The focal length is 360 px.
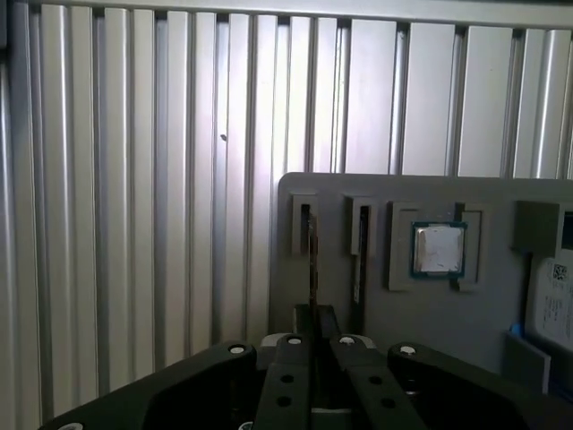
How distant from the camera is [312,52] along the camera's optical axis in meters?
0.231

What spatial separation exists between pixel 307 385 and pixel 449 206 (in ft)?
0.602

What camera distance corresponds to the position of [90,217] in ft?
0.779

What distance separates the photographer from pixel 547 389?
21.1cm

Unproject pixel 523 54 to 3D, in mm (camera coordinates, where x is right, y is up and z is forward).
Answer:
(159, 111, 235)

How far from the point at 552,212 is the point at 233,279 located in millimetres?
201

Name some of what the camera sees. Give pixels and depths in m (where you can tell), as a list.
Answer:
- ram (312, 260)
- processor chip (439, 250): 0.225 m
- grey parts tray (340, 192): 0.230 m

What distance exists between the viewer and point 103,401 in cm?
8.2

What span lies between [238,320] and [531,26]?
27.9cm

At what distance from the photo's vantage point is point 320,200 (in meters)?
0.229

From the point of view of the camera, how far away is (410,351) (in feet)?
0.358

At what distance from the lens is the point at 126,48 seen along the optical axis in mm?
228

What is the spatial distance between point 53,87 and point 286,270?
0.635 feet

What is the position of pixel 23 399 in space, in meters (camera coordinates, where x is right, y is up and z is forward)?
(-0.187, -0.128, 0.249)

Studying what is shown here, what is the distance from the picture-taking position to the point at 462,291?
0.239 m
